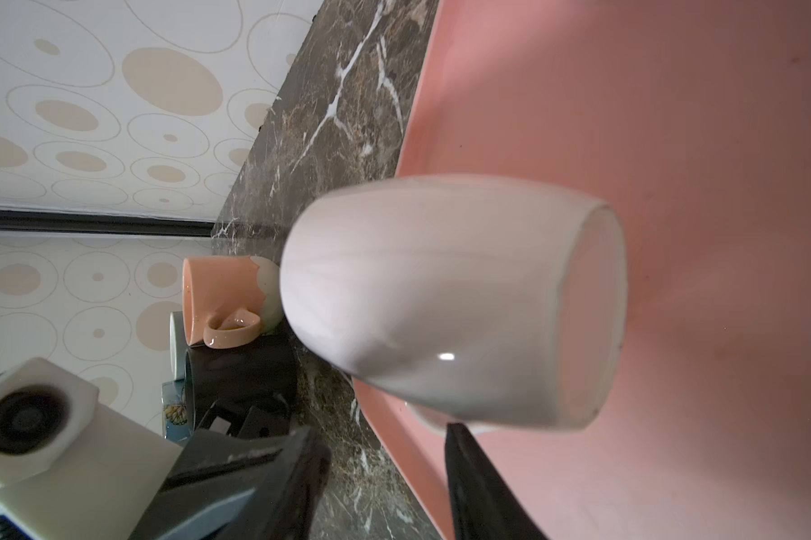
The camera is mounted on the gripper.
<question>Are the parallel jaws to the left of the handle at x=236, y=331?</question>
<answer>Nope.</answer>
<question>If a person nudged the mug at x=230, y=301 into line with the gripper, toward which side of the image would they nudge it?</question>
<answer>Right.</answer>
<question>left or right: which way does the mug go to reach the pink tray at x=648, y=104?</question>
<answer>Right.</answer>
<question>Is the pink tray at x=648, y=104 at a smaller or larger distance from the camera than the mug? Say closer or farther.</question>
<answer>Closer.</answer>
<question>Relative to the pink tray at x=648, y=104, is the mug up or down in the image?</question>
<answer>Down.</answer>
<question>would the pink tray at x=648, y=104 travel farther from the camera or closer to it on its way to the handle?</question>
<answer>Farther.</answer>
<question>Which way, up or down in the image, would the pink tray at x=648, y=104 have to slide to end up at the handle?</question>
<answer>Down.</answer>
